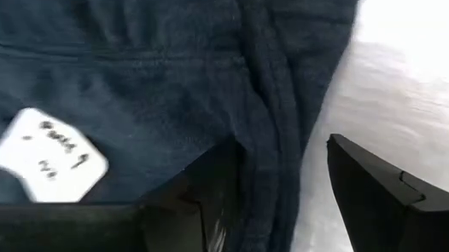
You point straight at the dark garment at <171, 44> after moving two inches left and one inch up.
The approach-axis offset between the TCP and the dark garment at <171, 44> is one inch.
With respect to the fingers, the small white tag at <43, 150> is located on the left.
